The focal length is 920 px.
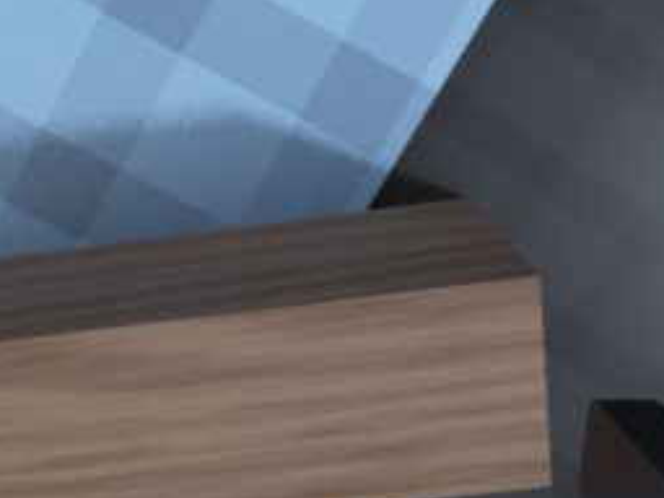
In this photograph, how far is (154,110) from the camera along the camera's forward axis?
22.7cm

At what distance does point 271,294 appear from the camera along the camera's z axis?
0.649 feet

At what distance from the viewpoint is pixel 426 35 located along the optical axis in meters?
0.229

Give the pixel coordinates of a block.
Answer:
(229, 377)

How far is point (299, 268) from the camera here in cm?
21.0
